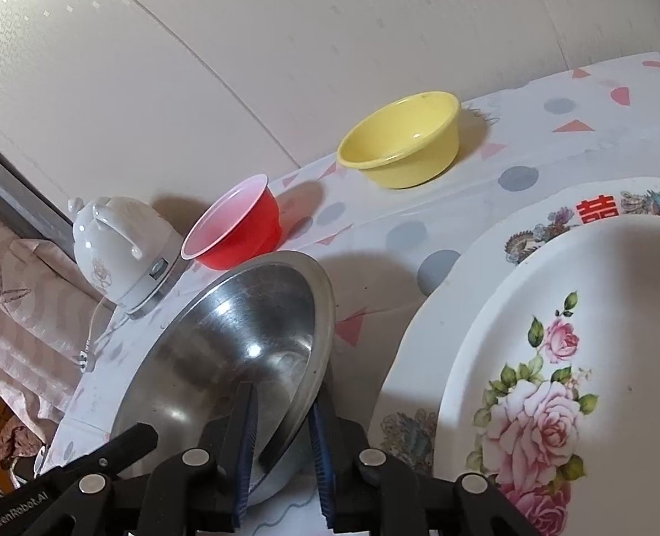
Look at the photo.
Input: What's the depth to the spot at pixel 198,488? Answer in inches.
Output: 2.6 inches.
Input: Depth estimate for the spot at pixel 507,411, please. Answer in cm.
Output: 10.2 centimeters.
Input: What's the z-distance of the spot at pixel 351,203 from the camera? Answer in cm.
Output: 29.5 centimeters.
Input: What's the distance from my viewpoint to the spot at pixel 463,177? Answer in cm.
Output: 23.1 centimeters.
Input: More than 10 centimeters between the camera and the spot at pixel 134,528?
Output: No.
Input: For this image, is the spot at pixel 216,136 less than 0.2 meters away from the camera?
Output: No.
